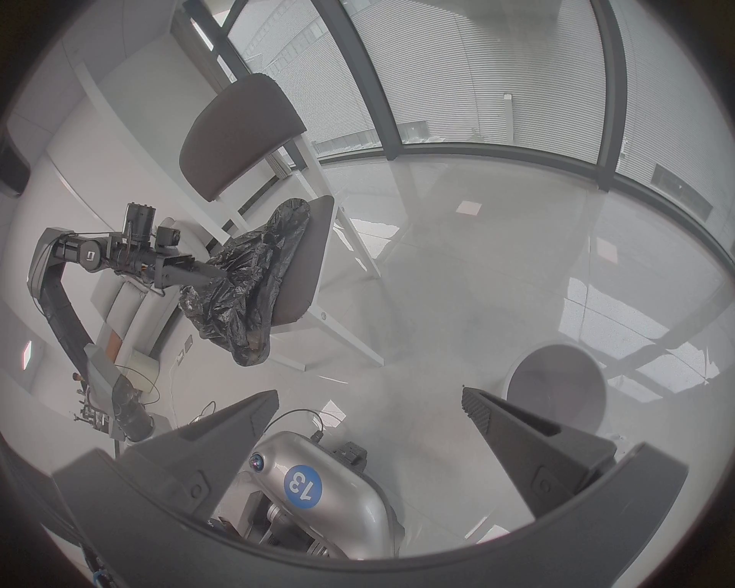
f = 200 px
Find out if pixel (x=545, y=263) is farther than 27 centimetres from the camera
True or false?
true
Find which of pixel (x=353, y=428) and pixel (x=376, y=136) lies farther from the camera.
pixel (x=376, y=136)
Is the camera closer to pixel (x=404, y=142) than to pixel (x=469, y=307)? True or false?
false
Range to pixel (x=253, y=285), in cm?
approximately 33.5 centimetres
please estimate depth for pixel (x=218, y=423)
Use cm.
approximately 4.7 centimetres
How far is pixel (x=545, y=263) to pixel (x=376, y=136), in cm?
approximately 160.4 centimetres
